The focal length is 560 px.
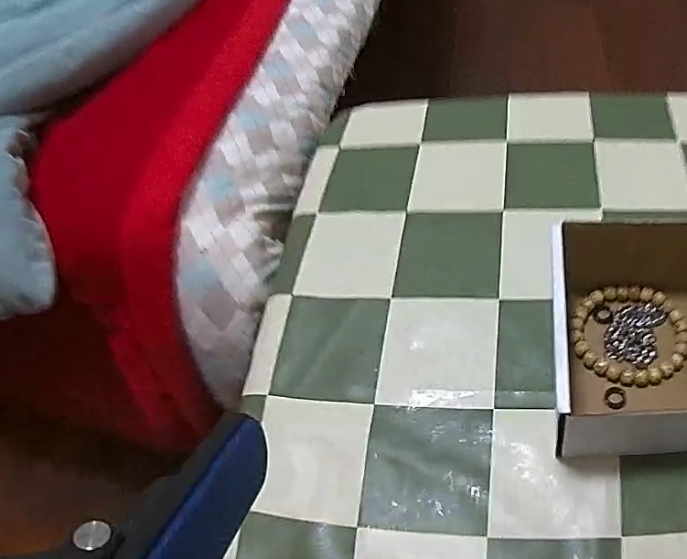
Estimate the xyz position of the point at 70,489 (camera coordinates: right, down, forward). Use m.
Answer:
(-0.519, 0.371, 0.891)

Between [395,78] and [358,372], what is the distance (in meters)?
1.100

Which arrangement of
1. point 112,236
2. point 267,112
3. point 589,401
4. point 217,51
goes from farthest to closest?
point 217,51 > point 267,112 > point 112,236 > point 589,401

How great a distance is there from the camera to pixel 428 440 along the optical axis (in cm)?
32.9

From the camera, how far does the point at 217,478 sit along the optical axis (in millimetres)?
99

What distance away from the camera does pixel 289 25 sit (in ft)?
2.141

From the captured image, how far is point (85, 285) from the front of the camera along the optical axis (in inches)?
18.69

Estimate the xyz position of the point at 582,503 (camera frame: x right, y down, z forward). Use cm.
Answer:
(12.8, 12.9, 27.8)

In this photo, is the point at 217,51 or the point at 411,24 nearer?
the point at 217,51

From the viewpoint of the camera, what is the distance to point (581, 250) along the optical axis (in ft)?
1.050

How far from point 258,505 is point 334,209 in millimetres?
241

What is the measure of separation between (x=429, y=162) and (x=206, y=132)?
0.703 ft

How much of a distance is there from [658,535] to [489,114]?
37.6 cm

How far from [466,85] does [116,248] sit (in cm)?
100.1

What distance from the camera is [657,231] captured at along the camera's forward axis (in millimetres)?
291

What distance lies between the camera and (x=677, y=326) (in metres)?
0.311

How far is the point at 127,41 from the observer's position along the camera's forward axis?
610mm

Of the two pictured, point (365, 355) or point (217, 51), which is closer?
point (365, 355)

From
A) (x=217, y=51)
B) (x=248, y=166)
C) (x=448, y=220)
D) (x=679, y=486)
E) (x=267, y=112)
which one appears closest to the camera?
(x=679, y=486)

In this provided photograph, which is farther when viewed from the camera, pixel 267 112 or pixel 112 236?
pixel 267 112

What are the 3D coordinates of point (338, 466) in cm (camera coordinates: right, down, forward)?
(-0.7, 11.5, 33.6)

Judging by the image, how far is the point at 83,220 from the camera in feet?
1.532

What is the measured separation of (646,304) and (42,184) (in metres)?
0.553
